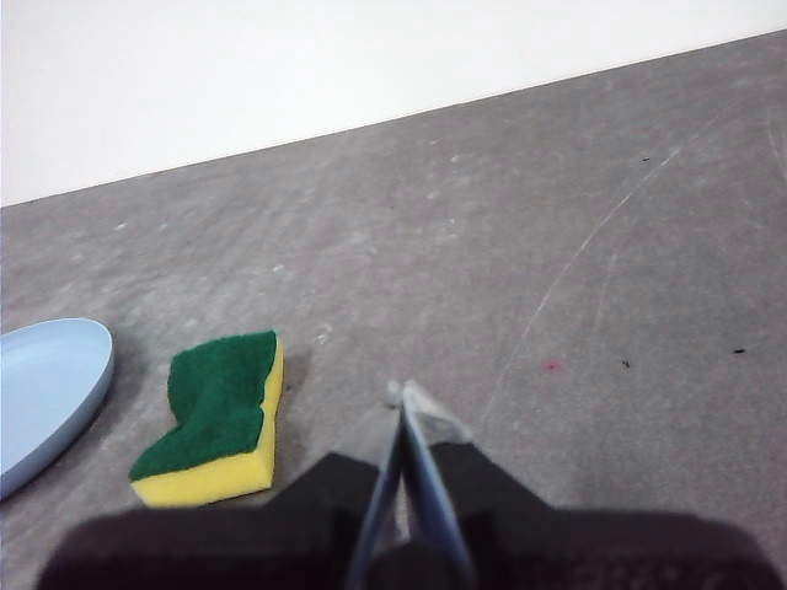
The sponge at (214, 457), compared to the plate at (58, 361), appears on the right side in the image.
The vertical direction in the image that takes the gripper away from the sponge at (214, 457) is up.
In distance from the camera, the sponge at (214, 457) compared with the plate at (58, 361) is closer.
